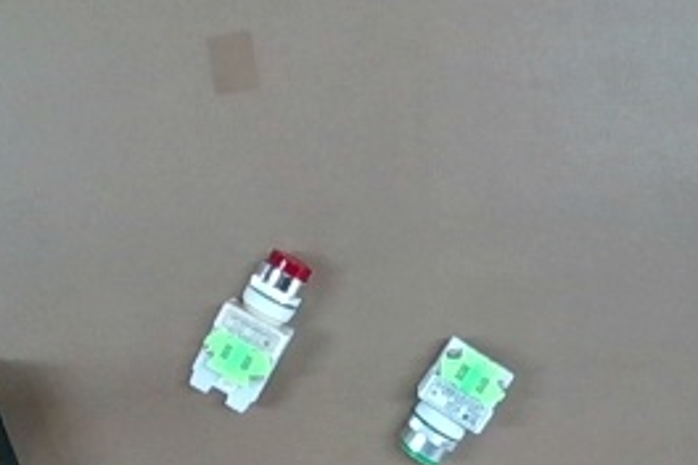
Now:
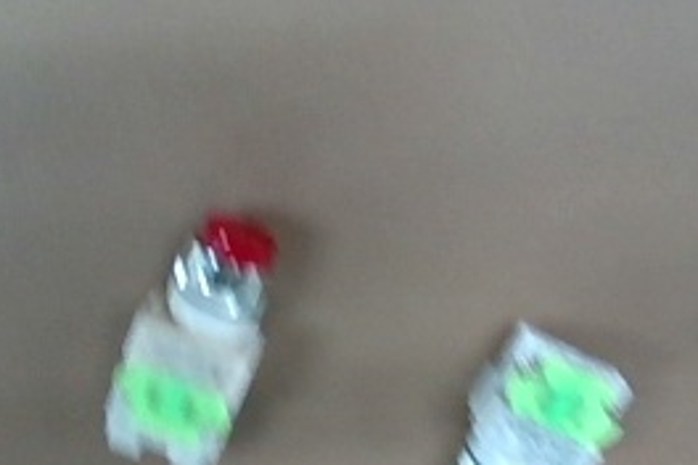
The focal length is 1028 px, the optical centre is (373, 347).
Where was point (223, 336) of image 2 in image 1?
[276, 316]
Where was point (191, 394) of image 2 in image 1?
[250, 354]
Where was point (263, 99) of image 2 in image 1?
[313, 188]
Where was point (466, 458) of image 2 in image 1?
[414, 419]
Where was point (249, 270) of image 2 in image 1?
[295, 283]
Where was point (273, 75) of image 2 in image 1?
[321, 175]
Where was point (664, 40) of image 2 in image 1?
[543, 177]
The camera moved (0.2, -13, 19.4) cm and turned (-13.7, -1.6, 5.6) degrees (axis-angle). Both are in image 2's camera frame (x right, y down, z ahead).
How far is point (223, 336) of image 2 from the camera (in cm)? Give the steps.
Same point in image 1: (276, 316)
Lens distortion: small
Without the rotation = (276, 316) rotated by (13.7, 1.6, -5.6) degrees = (287, 73)
Disparity in y = 73 - 336 = -263 px
Pixels from centre = 73 - 347 = -274 px
Depth = (focal length * move down - pixels from centre * move ahead) / disparity = (1028 * (-13) - (-274) * 19.4) / (-263) = (-13364 - (-5315.6)) / (-263) = -8048.4 / (-263) = 30.6 cm
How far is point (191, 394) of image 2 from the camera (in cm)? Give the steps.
Same point in image 1: (250, 354)
Lens distortion: small
Without the rotation = (250, 354) rotated by (13.7, 1.6, -5.6) degrees = (265, 116)
Disparity in y = 116 - 394 = -278 px
Pixels from centre = 116 - 347 = -231 px
Depth = (focal length * move down - pixels from centre * move ahead) / disparity = (1028 * (-13) - (-231) * 19.4) / (-278) = (-13364 - (-4481.4)) / (-278) = -8882.6 / (-278) = 32.0 cm
